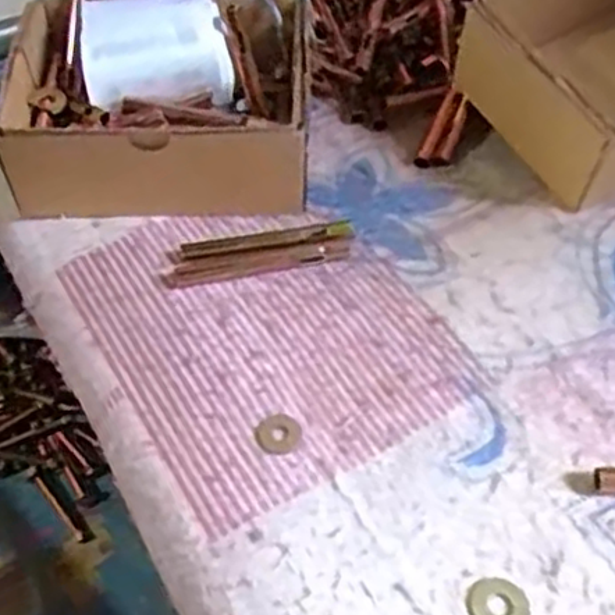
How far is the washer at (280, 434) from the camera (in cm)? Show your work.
Opposite edges: (253, 434), (302, 434)
True size ≈ 2.4 cm
Size in the image = 302 - 253 = 49 px
Focal length ≈ 870 px
Distance = focal length × true size / size in the image = 870 × 2.4 / 49 = 42.6 cm
